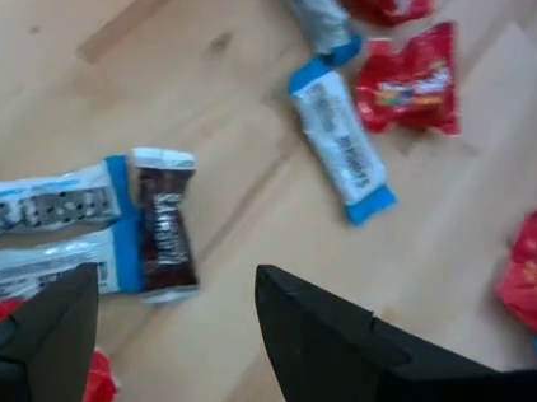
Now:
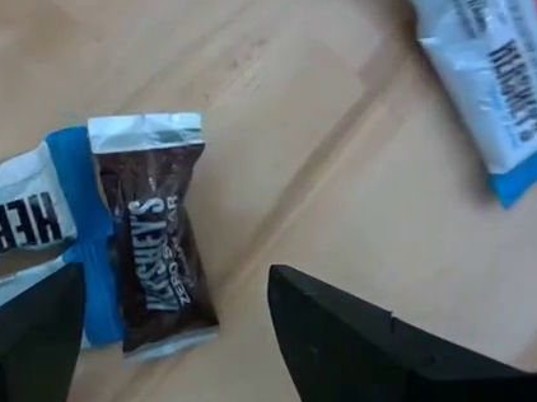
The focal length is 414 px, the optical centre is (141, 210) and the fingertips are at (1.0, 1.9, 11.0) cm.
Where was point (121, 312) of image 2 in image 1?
[144, 264]
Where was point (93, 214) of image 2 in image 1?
[128, 205]
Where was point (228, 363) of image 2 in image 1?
[205, 312]
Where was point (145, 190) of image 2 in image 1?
[163, 190]
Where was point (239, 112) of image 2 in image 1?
[211, 158]
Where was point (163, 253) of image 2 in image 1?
[171, 227]
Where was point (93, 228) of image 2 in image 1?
[128, 213]
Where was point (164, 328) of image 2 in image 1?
[169, 279]
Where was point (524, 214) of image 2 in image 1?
[368, 230]
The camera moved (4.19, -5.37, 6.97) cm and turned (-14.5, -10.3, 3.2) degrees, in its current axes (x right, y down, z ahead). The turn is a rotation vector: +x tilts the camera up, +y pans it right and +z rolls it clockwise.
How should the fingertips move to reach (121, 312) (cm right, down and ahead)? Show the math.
In image 1: (144, 264)
Lens distortion: small
Corrected for the turn = (144, 264) rotated by (14.5, 10.3, -3.2) degrees = (220, 156)
Shift in y = 156 - 312 = -156 px
Pixels from centre = 156 - 210 = -54 px
Depth = (focal length * move down - pixels from centre * move ahead) / shift = (414 * (-5.37) - (-54) * 6.97) / (-156) = (-2223.18 - (-376.38)) / (-156) = -1846.8 / (-156) = 11.8 cm
Right of the camera = (x - centre x) * depth / focal length = (121 - 141) * 11.8 / 414 = -0.6 cm
Down from the camera = (y - centre y) * depth / focal length = (312 - 210) * 11.8 / 414 = 2.9 cm
From the fingertips = (right, down, depth) - fingertips = (-0.6, 2.9, 11.8) - (1.0, 1.9, 11.0) = (-1.6, 1.0, 0.8) cm
Between the fingers? maybe
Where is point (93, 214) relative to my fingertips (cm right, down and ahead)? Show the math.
In image 1: (128, 205)
Lens distortion: small
Corrected for the turn = (128, 205) rotated by (14.5, 10.3, -3.2) degrees = (201, 95)
Shift in y = 95 - 214 = -119 px
Pixels from centre = 95 - 210 = -115 px
Depth = (focal length * move down - pixels from centre * move ahead) / shift = (414 * (-5.37) - (-115) * 6.97) / (-119) = (-2223.18 - (-801.55)) / (-119) = -1421.63 / (-119) = 11.9 cm
Right of the camera = (x - centre x) * depth / focal length = (93 - 141) * 11.9 / 414 = -1.4 cm
Down from the camera = (y - centre y) * depth / focal length = (214 - 210) * 11.9 / 414 = 0.1 cm
From the fingertips = (right, down, depth) - fingertips = (-1.4, 0.1, 11.9) - (1.0, 1.9, 11.0) = (-2.4, -1.8, 0.9) cm
Between the fingers? maybe
